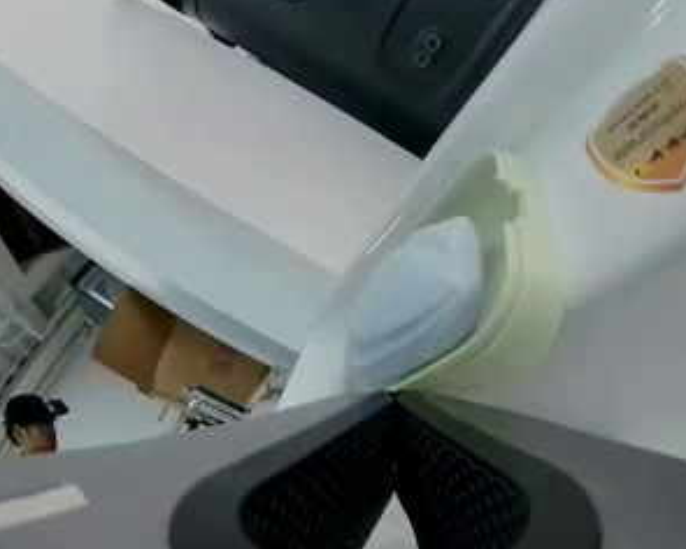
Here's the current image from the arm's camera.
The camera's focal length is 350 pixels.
Estimate the camera's range to the surface at x=82, y=366. 2480 mm
If I drew a straight line from the surface at x=682, y=291 to the surface at x=82, y=366, how long would it be? 3279 mm
Farther one, the surface at x=663, y=147 or the surface at x=138, y=5? The surface at x=138, y=5
Which is the closer of the two, the surface at x=201, y=110 or the surface at x=608, y=61? The surface at x=608, y=61
Depth check: which is nearer the camera, the surface at x=682, y=291 or the surface at x=454, y=471? The surface at x=682, y=291
What's the 3D distance the surface at x=201, y=110 to the surface at x=138, y=5? 271 mm
I'd like to know the distance between the surface at x=663, y=147 and the surface at x=608, y=61. 42 mm
